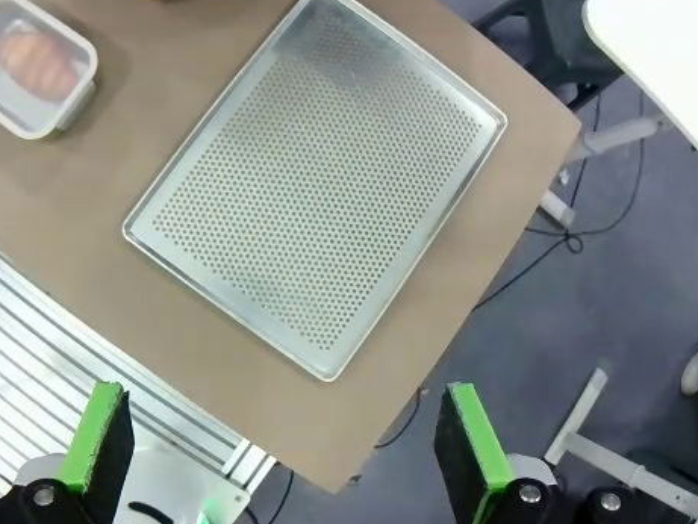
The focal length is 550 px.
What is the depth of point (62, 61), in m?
0.62
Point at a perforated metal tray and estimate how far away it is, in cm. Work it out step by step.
Position in the image: (315, 171)
Edge pixels: (215, 101), (422, 253)
Span in the image = √((422 - 215)² + (253 - 101)²) = 257 px
True span ≈ 30.9 cm
Distance = focal length · true span / span in the image = 550 · 30.9 / 257 = 66.1 cm
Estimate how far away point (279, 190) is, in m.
0.64
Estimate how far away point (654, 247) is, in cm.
163.7
